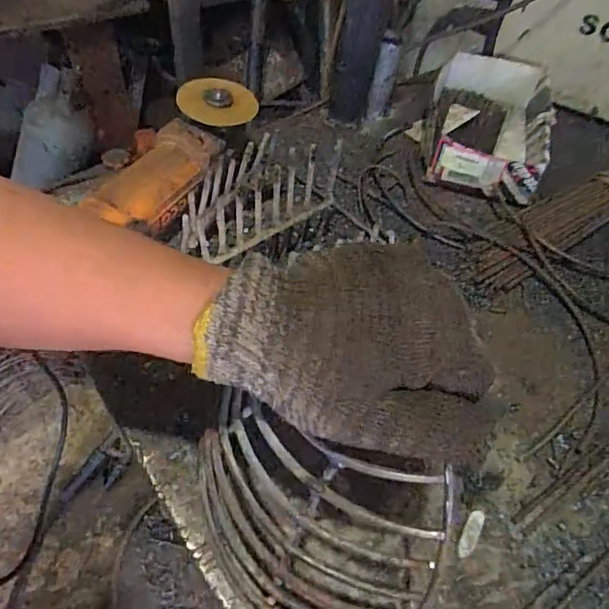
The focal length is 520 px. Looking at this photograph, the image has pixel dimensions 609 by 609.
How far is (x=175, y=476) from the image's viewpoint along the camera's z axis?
385 millimetres

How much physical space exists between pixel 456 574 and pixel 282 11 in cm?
128.0

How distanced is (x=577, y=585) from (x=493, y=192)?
0.411m

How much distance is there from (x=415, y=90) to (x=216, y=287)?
0.634 metres

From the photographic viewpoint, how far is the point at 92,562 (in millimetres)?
1136

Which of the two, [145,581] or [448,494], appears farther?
[145,581]

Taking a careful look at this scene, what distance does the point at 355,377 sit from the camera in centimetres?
23.2

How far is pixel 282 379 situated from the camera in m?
0.244

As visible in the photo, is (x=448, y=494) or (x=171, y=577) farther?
(x=171, y=577)

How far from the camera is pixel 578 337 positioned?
511 mm

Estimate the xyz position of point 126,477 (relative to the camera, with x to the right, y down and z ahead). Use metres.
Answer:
(-0.421, 0.408, 1.231)

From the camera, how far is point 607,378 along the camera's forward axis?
0.480 metres

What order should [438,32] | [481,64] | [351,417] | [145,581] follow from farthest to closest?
[145,581]
[438,32]
[481,64]
[351,417]

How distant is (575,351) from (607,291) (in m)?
0.096

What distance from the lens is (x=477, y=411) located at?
1.450 ft

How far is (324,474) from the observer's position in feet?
0.880

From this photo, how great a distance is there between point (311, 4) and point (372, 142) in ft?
2.518

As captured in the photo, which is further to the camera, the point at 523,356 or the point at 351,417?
the point at 523,356

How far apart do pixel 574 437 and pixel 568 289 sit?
0.173m

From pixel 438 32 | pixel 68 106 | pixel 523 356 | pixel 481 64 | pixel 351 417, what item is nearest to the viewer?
pixel 351 417

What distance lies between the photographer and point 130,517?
3.908 ft

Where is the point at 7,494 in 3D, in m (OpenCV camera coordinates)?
(-0.687, 0.439, 1.206)

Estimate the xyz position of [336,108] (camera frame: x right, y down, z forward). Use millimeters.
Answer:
(43, -267, 708)
